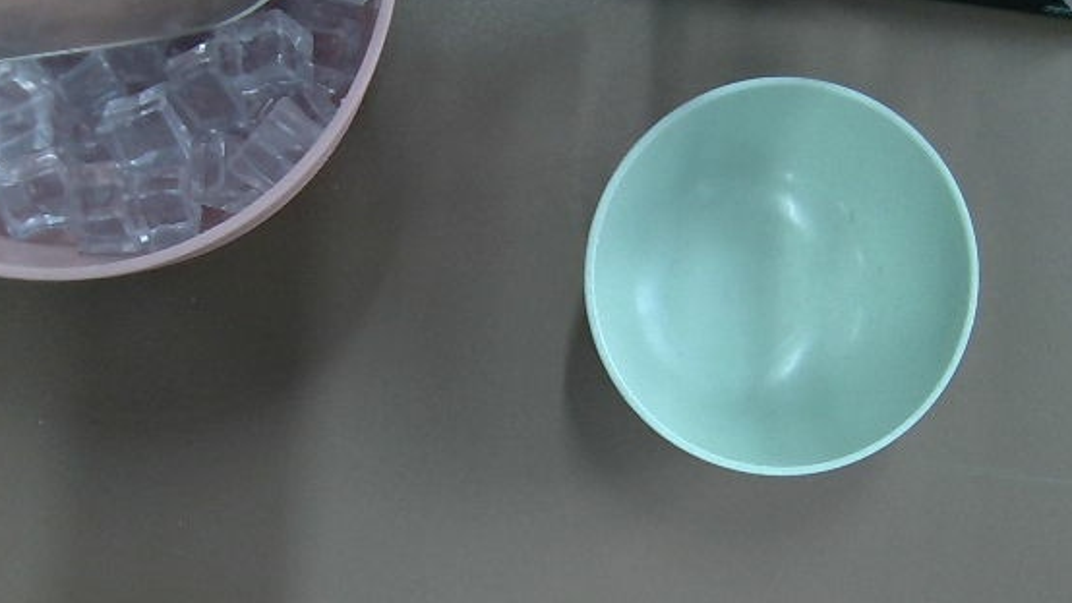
Set the gripper width for the green bowl at (x=782, y=277): how wide is it? No need to be exact.
About 14 cm across.
How far away does the green bowl at (x=782, y=277) sit from the point where this was shot? No need to be exact.
Around 35 cm.
